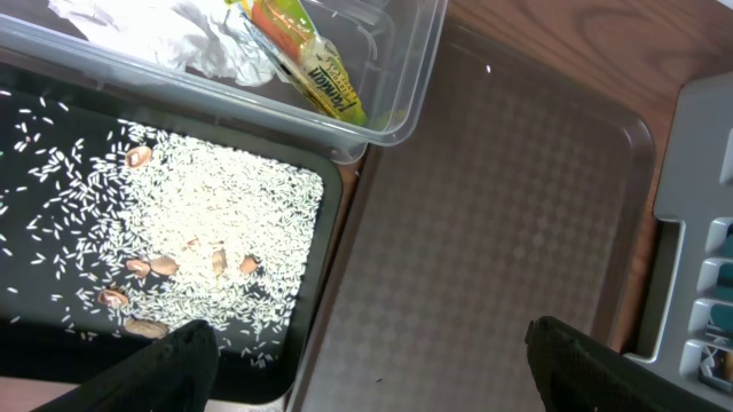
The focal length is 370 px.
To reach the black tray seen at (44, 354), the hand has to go left.
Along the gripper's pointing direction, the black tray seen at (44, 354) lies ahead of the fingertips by 11.4 centimeters.
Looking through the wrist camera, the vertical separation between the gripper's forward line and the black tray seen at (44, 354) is 13.4 centimeters down.
